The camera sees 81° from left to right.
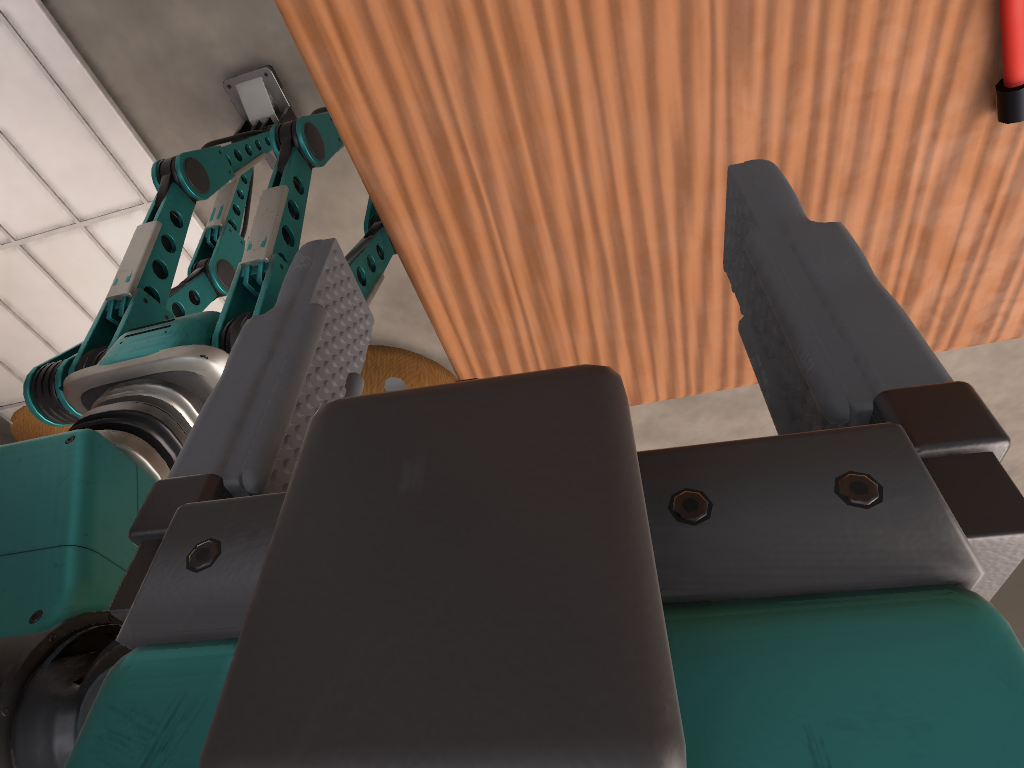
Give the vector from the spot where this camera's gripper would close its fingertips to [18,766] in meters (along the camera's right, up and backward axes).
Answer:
(-0.277, -0.245, -0.178)

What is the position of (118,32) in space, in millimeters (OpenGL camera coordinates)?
(-793, 708, -1216)

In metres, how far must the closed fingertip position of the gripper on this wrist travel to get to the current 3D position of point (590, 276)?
0.522

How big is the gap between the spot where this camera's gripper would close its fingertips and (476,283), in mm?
525

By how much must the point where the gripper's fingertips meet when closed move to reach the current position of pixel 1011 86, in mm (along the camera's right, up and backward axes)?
(410, 213, -347)

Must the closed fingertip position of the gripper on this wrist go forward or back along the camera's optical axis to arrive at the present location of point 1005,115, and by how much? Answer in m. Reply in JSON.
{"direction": "forward", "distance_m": 0.362}

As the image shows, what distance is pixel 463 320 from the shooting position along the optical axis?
710mm

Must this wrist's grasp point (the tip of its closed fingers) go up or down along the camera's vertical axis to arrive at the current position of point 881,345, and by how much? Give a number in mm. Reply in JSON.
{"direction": "down", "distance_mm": 28}

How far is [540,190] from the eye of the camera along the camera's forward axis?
0.591 m

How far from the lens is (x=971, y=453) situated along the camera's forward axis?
0.077m

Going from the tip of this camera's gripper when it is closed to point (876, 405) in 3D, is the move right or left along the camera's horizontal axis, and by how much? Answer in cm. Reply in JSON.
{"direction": "right", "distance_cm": 4.6}

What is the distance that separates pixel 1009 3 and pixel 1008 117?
0.095 m

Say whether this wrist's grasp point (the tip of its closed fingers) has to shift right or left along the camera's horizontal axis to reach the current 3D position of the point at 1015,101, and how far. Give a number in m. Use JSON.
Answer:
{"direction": "right", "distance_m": 0.415}

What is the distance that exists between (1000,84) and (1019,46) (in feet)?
0.123

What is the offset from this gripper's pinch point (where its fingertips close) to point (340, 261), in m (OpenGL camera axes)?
(-0.049, -0.003, 0.002)

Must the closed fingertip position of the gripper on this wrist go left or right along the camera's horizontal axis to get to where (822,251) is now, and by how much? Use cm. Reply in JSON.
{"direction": "right", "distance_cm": 5.0}

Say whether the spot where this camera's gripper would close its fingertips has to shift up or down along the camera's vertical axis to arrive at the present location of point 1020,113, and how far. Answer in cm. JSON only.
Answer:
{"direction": "up", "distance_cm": 19.4}

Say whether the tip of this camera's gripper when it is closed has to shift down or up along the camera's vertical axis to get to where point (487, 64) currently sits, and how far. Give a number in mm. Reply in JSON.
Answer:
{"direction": "up", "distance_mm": 236}

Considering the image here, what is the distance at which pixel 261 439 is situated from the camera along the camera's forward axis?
0.349 feet
